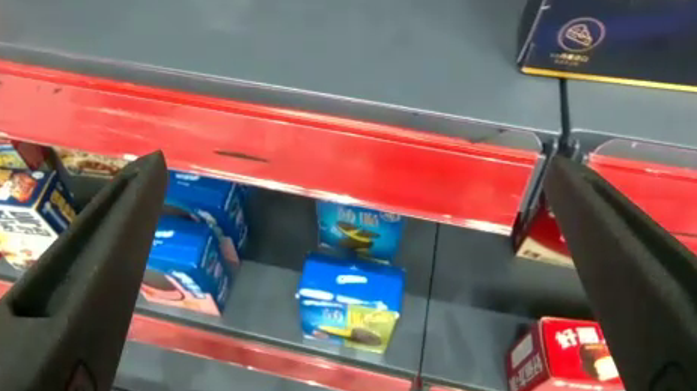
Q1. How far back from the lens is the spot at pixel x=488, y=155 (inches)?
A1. ~8.0 inches

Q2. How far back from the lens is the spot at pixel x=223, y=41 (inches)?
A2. ~9.1 inches

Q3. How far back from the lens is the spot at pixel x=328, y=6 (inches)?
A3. ~9.8 inches

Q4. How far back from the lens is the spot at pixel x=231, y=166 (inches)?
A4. ~9.1 inches

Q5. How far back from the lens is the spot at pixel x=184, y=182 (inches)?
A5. ~19.9 inches

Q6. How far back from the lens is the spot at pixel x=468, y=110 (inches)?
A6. ~8.3 inches

